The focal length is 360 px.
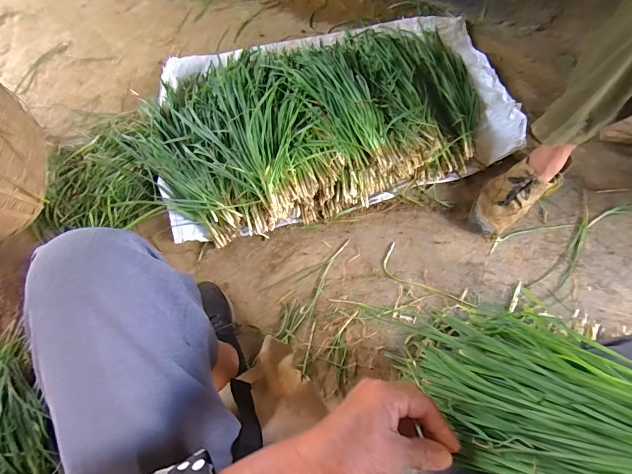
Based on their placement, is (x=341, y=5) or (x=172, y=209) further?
(x=341, y=5)

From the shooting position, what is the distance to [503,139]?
846mm

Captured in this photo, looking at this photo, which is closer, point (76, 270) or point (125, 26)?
point (76, 270)

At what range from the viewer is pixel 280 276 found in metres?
0.795

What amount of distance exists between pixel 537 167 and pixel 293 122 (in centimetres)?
52.4

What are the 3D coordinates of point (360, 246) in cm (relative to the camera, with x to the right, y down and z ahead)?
(10.1, 2.2, 81.5)

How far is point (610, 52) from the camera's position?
523mm

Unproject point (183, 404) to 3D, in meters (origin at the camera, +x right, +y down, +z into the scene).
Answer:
(-0.129, 0.163, 0.352)

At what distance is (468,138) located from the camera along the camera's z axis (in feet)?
2.666

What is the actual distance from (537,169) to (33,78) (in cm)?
125.9

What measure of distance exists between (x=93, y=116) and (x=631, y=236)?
1.321m

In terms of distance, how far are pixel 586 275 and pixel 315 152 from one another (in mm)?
646

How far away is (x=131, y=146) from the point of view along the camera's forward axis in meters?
0.868

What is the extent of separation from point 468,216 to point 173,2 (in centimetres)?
102.5

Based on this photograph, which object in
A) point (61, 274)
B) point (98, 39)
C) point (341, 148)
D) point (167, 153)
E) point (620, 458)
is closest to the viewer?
point (620, 458)

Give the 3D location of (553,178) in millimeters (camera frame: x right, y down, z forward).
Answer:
(521, -127, 778)

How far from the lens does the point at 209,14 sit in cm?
104.3

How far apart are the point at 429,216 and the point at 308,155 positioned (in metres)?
0.317

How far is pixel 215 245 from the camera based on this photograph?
815mm

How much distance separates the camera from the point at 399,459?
270mm

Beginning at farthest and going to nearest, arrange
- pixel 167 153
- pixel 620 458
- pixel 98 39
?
pixel 98 39, pixel 167 153, pixel 620 458

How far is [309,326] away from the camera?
759 mm

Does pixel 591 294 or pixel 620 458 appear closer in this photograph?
pixel 620 458
